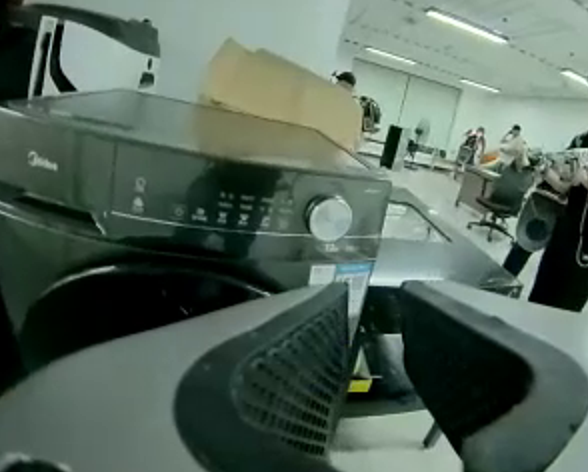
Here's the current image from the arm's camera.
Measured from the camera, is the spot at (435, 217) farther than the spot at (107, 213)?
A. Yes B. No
A. Yes
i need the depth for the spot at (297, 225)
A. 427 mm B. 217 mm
A. 427 mm
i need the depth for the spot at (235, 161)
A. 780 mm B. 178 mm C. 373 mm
C. 373 mm
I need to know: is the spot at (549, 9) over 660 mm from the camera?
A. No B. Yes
B. Yes
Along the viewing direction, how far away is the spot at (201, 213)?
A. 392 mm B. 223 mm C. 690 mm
A. 392 mm
